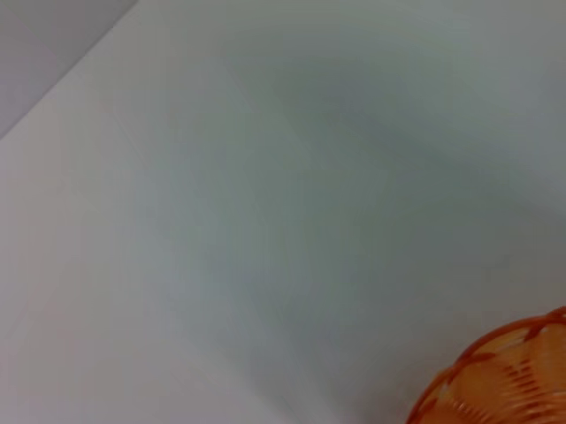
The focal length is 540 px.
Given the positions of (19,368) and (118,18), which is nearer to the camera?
(19,368)

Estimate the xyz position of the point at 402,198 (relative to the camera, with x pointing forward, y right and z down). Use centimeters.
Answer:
(26.1, 6.1, -0.8)

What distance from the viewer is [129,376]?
0.239m

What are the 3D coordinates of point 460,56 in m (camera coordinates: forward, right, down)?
(0.291, 0.098, -0.085)

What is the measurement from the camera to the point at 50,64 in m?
0.298

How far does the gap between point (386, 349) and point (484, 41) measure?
176mm

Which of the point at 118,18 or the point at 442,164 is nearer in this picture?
the point at 442,164

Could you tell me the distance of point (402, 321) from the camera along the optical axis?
237 mm

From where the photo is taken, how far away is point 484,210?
25.5 centimetres

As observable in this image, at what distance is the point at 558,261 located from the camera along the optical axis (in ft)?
0.795

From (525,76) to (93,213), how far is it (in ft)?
0.764

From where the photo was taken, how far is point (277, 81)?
0.294 metres

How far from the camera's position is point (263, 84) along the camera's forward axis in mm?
295

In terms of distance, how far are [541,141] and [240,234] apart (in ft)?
0.507

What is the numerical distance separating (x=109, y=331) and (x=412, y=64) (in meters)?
0.206

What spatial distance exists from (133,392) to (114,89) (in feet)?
0.537

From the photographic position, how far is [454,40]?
296 mm

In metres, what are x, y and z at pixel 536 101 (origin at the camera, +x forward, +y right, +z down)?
(0.276, 0.131, -0.058)

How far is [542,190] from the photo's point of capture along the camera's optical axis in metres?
0.257

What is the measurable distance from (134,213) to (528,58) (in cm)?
22.0

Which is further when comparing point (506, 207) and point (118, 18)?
point (118, 18)
